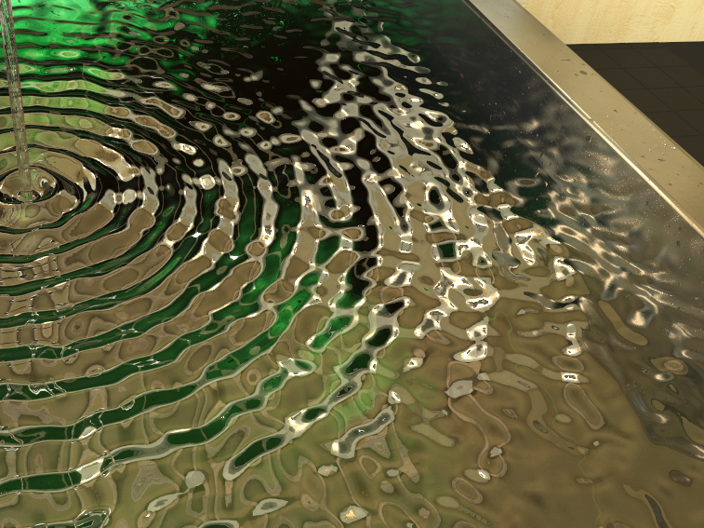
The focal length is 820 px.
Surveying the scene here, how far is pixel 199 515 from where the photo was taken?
70cm

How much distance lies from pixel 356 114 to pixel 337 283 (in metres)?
0.39

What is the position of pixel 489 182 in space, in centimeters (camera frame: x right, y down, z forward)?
(19, -11, 115)

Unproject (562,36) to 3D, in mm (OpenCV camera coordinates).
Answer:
(800, -864, 3119)

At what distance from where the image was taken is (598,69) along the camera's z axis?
301 centimetres

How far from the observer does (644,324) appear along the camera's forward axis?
0.96 m

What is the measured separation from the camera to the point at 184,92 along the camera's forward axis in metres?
1.22

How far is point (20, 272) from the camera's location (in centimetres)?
89

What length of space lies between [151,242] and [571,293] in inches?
19.6

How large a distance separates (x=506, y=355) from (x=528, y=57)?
0.52m

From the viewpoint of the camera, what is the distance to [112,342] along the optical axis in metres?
0.82

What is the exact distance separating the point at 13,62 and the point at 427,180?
547 mm

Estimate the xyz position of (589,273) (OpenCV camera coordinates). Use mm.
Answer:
(289, 11, 1016)

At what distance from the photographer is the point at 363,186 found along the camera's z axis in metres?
1.10

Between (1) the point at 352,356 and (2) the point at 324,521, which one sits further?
(1) the point at 352,356

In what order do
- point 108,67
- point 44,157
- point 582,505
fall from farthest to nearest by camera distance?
point 108,67
point 44,157
point 582,505

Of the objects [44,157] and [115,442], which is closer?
[115,442]

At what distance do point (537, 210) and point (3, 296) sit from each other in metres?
0.67

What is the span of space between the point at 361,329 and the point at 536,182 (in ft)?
1.35

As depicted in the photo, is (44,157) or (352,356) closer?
(352,356)

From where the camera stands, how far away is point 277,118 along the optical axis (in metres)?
1.20

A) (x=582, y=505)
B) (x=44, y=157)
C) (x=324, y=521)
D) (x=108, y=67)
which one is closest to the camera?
(x=324, y=521)

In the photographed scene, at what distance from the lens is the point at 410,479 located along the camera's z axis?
0.75 metres
